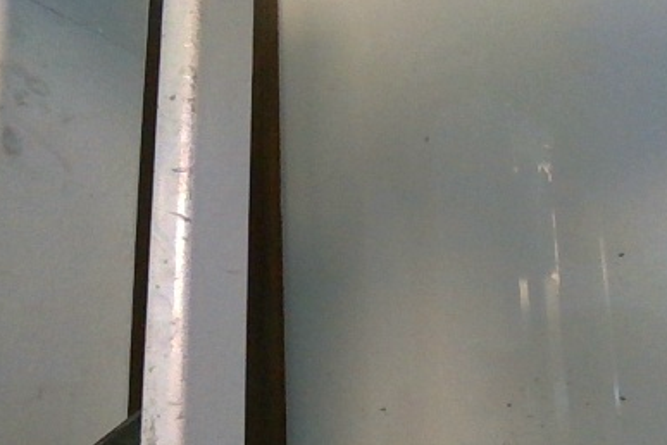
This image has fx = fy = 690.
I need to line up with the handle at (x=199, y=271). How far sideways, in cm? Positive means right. -3.4
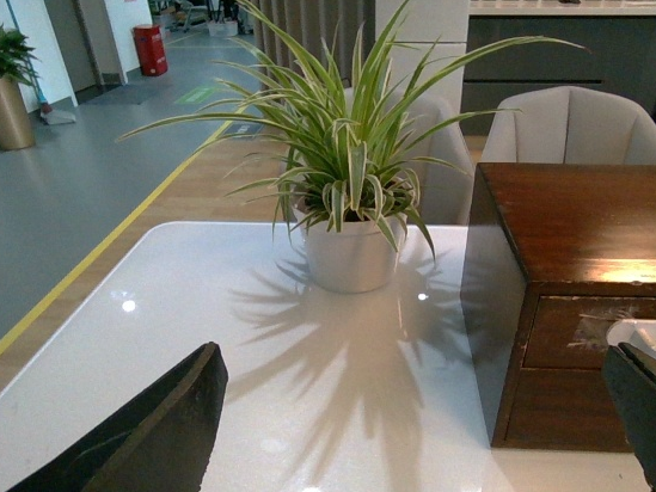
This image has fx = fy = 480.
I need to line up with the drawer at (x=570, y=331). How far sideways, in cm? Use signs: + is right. 15.6
